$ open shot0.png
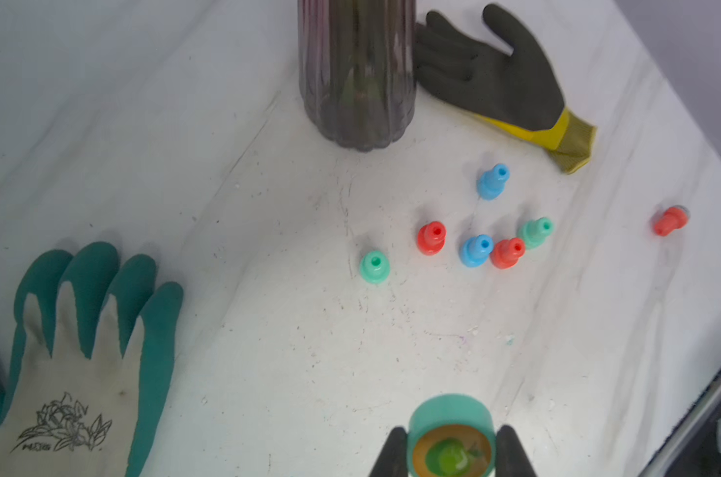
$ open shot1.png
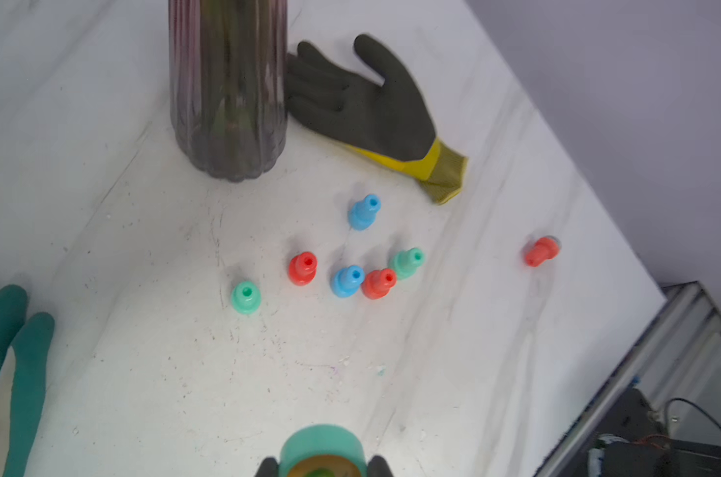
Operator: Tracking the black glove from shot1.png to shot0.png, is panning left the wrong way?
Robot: Yes
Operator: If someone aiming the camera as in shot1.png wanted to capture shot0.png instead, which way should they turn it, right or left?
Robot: Left
